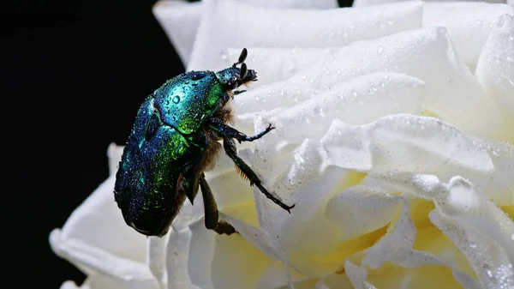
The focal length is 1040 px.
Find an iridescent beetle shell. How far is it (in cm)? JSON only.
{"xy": [176, 147], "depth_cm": 8.8}
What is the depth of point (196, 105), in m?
0.09
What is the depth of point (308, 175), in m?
0.08
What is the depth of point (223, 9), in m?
0.10
